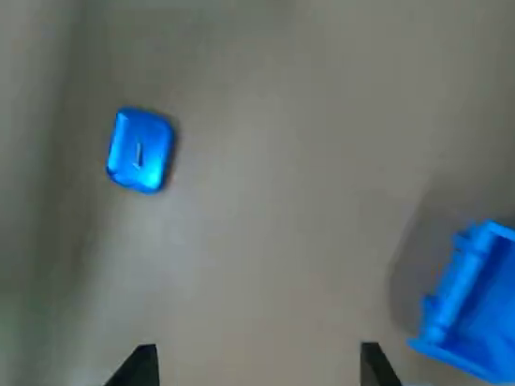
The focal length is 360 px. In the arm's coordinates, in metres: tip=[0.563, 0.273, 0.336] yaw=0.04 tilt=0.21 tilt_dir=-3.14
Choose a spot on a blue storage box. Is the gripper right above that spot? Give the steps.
Blue storage box: pixel (496, 304)
Where the gripper would land: (328, 234)
Gap right in the image ≈ 0.207 m
Gap up in the image ≈ -0.082 m
Image right, in the arm's axes = (cos(yaw), sin(yaw)) = (cos(0.04), sin(0.04)) = (0.999, 0.040)
Image up, in the arm's axes = (-sin(yaw), cos(yaw)) = (-0.040, 0.999)
Move = gap right · image right + gap up · image up = 0.207 · (0.999, 0.040) + (-0.082) · (-0.040, 0.999) = (0.210, -0.074) m
New position = tip + move = (0.563, 0.273) + (0.210, -0.074) = (0.773, 0.199) m
Distance to move = √(0.210² + (-0.074)²) = 0.223 m
Lined up (within 0.02 m)? 0.223 ≥ 0.02, so no
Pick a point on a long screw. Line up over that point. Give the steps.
Long screw: pixel (138, 155)
Where the gripper would land: (328, 234)
Gap right in the image ≈ -0.259 m
Gap up in the image ≈ 0.106 m
Image right, in the arm's axes = (cos(yaw), sin(yaw)) = (cos(0.04), sin(0.04)) = (0.999, 0.040)
Image up, in the arm's axes = (-sin(yaw), cos(yaw)) = (-0.040, 0.999)
Move = gap right · image right + gap up · image up = -0.259 · (0.999, 0.040) + 0.106 · (-0.040, 0.999) = (-0.263, 0.096) m
New position = tip + move = (0.563, 0.273) + (-0.263, 0.096) = (0.300, 0.369) m
Distance to move = √((-0.263)² + 0.096²) = 0.280 m
Lined up to begin with (within 0.02 m)? 0.280 ≥ 0.02, so no
